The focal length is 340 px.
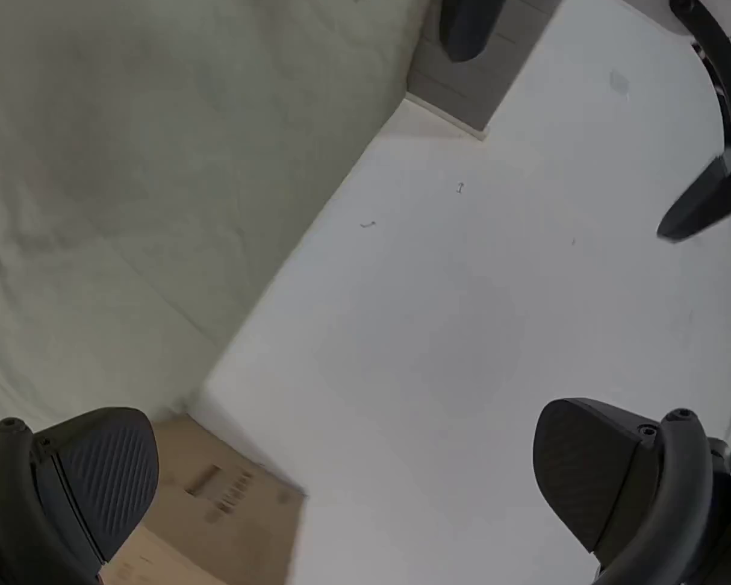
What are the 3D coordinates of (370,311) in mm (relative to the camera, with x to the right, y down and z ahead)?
(18, 67, 1177)

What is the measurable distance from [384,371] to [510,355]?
1.540ft

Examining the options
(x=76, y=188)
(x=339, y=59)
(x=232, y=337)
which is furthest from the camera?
(x=232, y=337)

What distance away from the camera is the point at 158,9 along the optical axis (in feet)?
0.583

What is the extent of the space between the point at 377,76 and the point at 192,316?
2.345ft

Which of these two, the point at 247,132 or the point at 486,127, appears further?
the point at 486,127

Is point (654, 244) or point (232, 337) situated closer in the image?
point (232, 337)

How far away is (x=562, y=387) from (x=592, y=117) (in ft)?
4.675

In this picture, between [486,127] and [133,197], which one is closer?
[133,197]

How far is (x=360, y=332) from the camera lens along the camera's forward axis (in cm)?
116.2

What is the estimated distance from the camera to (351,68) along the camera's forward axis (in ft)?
1.896

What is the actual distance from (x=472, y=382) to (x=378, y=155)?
0.933m

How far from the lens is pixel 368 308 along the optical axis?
1179 mm

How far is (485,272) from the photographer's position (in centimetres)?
123.9

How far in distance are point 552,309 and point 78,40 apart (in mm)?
1471

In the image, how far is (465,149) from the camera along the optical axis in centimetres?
132.5

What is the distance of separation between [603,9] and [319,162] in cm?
322.1

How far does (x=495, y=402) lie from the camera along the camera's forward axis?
115.1 centimetres

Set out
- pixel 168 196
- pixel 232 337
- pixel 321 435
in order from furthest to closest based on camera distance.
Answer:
pixel 321 435
pixel 232 337
pixel 168 196

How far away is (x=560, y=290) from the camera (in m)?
1.253

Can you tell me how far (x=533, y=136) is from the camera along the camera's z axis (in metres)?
1.381

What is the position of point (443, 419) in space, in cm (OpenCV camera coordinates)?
(26.8, 44.5, 112.9)

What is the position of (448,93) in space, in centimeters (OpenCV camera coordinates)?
(32.2, -73.3, 111.1)
